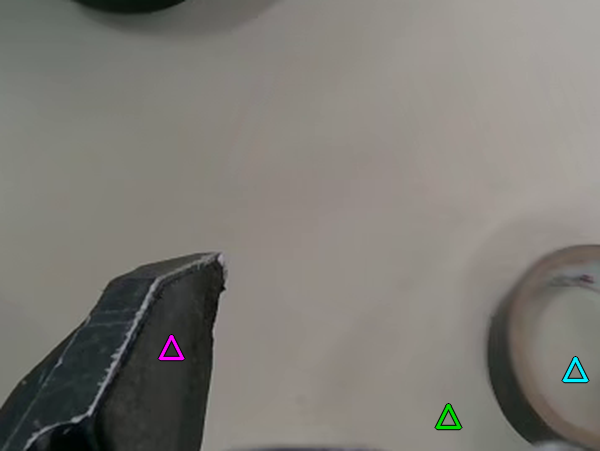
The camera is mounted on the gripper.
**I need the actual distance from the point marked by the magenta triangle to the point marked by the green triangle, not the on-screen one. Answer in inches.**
3.6

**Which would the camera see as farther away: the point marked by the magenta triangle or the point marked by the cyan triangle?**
point marked by the cyan triangle

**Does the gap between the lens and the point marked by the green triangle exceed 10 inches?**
No

